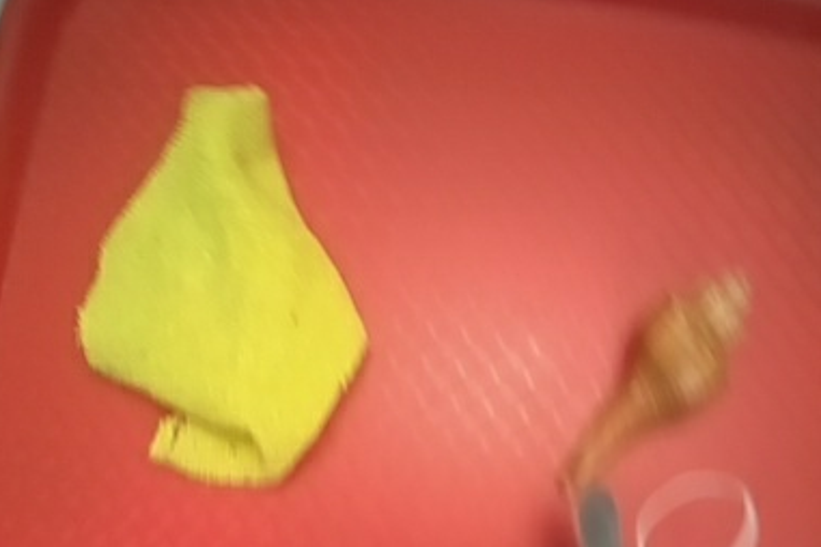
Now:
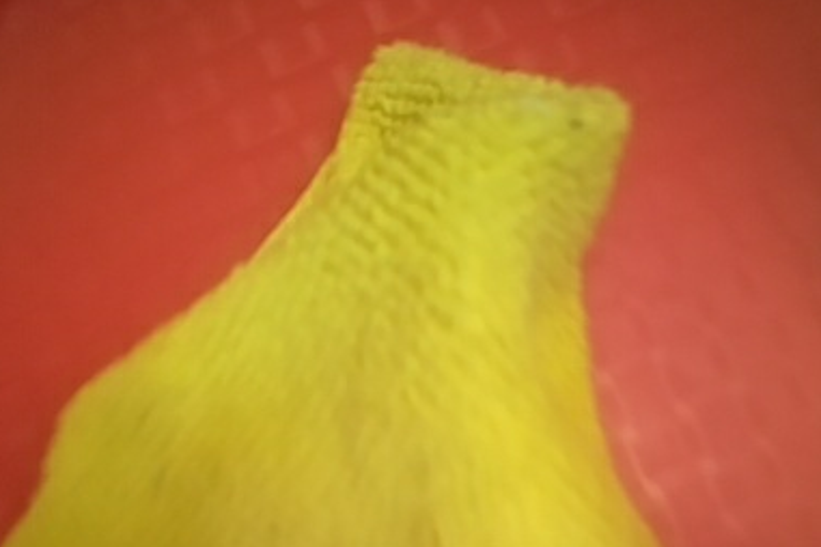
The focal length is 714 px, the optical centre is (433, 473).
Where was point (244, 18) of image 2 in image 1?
[143, 93]
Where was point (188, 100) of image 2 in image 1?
[128, 129]
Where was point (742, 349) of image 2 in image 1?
[359, 175]
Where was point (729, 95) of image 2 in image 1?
[339, 79]
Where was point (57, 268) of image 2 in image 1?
[88, 203]
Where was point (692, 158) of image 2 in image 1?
[327, 107]
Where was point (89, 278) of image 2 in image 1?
[102, 205]
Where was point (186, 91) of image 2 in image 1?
[126, 126]
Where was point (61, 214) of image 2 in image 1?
[86, 183]
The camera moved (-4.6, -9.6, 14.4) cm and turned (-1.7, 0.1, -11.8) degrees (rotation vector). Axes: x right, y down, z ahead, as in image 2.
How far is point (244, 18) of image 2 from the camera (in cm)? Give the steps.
Match in image 1: (143, 93)
Lens distortion: too large to triangulate
Depth by eye ≈ 9.9 cm
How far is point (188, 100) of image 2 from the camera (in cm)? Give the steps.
Match in image 1: (128, 129)
Lens distortion: too large to triangulate
Depth by eye ≈ 9.8 cm
